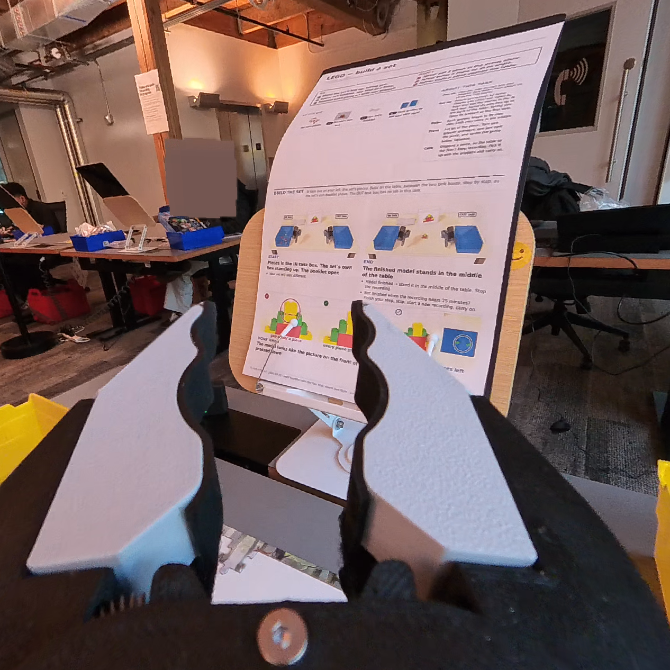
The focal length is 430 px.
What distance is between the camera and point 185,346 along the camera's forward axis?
0.10 metres

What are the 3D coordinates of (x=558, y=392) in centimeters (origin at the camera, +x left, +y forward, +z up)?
(-102.7, 212.1, -27.5)

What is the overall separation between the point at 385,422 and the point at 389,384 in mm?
12

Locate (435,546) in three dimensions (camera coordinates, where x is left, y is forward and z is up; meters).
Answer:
(-0.015, 0.065, -0.032)

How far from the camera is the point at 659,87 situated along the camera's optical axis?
3496 mm

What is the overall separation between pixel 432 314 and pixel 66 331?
11.879 feet

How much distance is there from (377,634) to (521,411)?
6.971 ft

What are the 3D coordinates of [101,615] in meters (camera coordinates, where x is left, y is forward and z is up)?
(0.032, 0.054, -0.038)

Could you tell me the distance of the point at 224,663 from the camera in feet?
0.15

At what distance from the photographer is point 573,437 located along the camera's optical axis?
1805 mm

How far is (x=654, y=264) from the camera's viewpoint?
1.32m

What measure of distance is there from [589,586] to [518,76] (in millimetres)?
478

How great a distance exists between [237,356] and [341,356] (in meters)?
0.16

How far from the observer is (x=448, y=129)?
42.8cm

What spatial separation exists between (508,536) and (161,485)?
0.184 feet

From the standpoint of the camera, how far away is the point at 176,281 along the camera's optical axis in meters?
3.19

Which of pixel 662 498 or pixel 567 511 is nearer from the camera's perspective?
pixel 567 511

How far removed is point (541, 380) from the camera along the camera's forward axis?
2.24m

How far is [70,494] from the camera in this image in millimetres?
67
